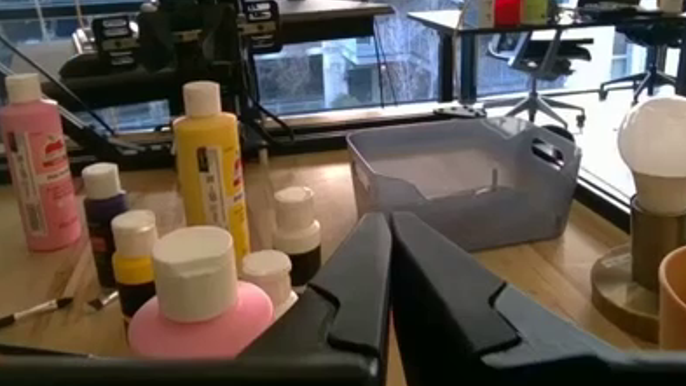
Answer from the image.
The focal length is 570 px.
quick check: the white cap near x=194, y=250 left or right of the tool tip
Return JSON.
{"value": "left"}
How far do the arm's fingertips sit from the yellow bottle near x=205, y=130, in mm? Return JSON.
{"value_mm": 339}
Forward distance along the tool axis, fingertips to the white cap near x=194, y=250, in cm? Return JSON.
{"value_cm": 6.5}
